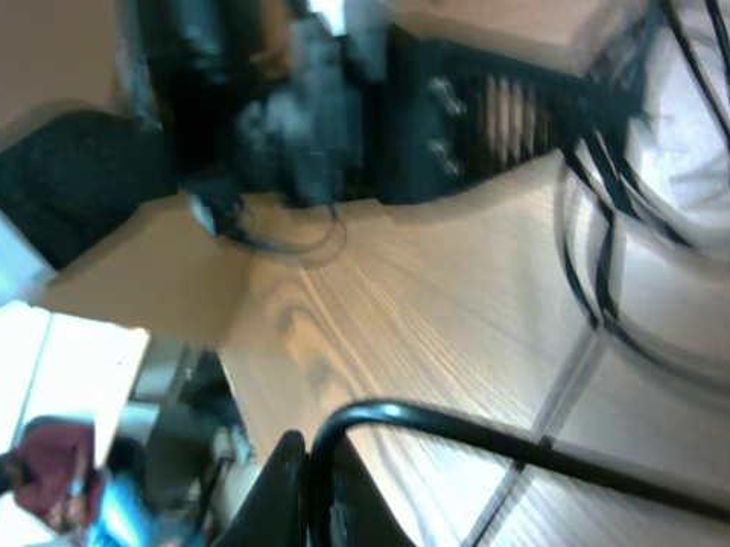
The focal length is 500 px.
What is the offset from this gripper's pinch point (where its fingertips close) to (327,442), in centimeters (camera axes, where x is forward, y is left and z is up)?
(-1.0, -0.3, 0.6)

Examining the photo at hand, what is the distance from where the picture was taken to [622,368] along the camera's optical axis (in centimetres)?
29.7

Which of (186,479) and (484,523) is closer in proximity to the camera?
(484,523)

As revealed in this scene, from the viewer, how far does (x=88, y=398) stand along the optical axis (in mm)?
2354

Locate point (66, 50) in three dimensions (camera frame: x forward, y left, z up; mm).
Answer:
(601, 388, 290)

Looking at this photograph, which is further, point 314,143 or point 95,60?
point 95,60

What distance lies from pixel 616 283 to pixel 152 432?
2649 mm

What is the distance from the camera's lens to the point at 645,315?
29.5 centimetres

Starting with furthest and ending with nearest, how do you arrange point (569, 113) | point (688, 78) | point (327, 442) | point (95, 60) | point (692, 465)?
point (95, 60)
point (688, 78)
point (692, 465)
point (569, 113)
point (327, 442)

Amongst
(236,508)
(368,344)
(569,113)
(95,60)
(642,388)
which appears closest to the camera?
(569,113)

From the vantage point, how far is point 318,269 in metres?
0.624

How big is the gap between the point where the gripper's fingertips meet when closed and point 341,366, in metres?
0.440

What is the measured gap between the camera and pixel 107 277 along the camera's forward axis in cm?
71.6

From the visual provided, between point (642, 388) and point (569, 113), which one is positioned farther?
point (642, 388)

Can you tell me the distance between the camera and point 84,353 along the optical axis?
2.272 metres

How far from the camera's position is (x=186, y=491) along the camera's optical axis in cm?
254.0

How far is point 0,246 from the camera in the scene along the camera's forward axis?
7.24 inches

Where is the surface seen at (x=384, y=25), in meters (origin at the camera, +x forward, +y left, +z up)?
(0.166, -0.006, 0.084)

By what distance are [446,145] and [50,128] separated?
0.498ft

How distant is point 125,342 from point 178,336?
4.894 ft

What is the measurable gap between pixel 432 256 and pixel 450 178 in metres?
0.280

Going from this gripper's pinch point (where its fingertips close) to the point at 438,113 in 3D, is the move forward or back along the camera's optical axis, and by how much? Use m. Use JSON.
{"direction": "forward", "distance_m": 0.077}

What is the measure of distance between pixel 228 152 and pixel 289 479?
0.173 meters

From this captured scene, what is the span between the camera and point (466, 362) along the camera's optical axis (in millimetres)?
392

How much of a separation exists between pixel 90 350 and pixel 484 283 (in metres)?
2.388

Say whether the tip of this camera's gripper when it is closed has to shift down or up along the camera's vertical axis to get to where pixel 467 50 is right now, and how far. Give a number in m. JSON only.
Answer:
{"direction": "up", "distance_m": 0.108}

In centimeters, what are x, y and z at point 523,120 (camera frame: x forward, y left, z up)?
(16.8, -5.2, 5.0)
